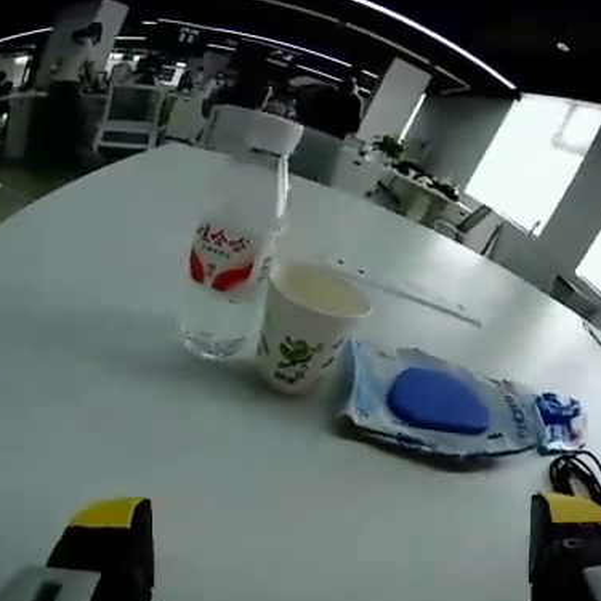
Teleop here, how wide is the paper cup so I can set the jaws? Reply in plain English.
To fit around the paper cup, the fingers should spread 2.4 in.
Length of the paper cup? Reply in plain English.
Measured along its longest side, the paper cup is about 3.7 in.
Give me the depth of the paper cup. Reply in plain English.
The camera sees the paper cup at a depth of 8.6 in.
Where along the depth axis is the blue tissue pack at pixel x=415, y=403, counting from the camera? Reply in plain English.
Seen from the camera, the blue tissue pack at pixel x=415, y=403 lies at a depth of 11.4 in.
